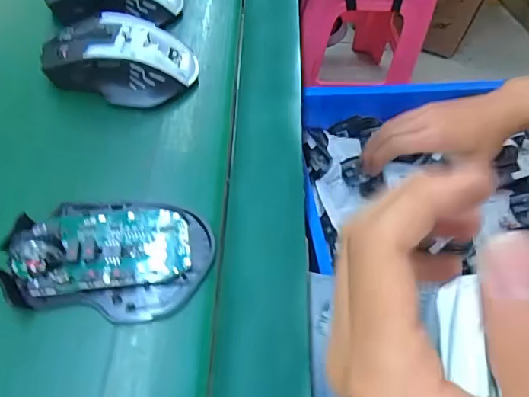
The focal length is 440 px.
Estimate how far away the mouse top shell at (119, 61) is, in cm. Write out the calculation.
Opposite edges: (48, 39), (195, 85)
Real span ≈ 11.6 cm
Apparent span = √((195 − 48)² + (85 − 39)²) = 154 px
Depth = focal length × real span ÷ apparent span = 440 × 11.6 ÷ 154 = 33.1 cm
